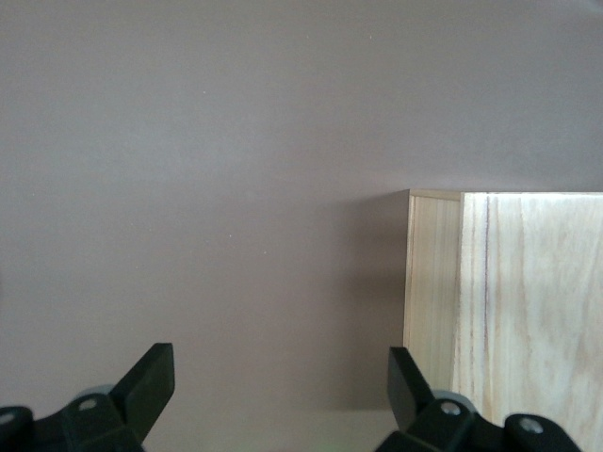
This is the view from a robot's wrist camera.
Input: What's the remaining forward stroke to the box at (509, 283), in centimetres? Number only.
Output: 26.7
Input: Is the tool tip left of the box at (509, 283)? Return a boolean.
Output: True
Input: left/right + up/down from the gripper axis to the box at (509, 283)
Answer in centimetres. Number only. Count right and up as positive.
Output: (25.4, -2.5)
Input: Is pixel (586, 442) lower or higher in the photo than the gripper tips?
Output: Lower
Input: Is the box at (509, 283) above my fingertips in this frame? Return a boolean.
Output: True
